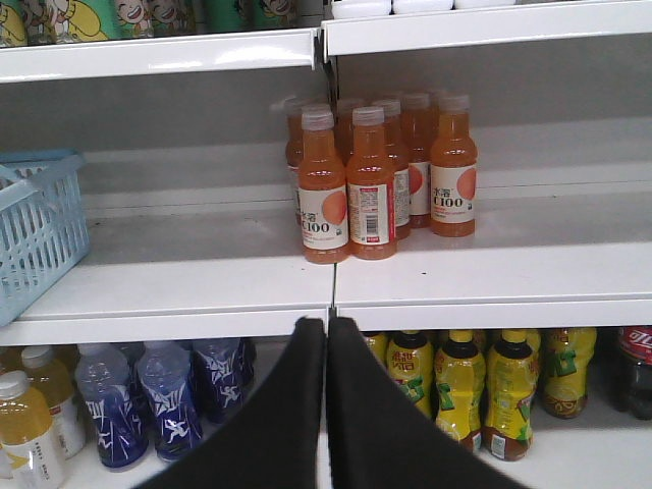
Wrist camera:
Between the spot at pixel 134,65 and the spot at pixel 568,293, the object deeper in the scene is the spot at pixel 568,293.
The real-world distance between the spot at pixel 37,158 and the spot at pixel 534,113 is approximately 76.6 centimeters.
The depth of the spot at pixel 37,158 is 73.9 centimeters.
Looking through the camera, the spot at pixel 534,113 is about 81.5 centimeters away.
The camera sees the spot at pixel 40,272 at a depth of 63.4 centimeters.
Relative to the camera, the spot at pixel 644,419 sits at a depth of 76.0 centimeters.
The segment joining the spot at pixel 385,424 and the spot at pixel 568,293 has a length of 55.5 centimeters.
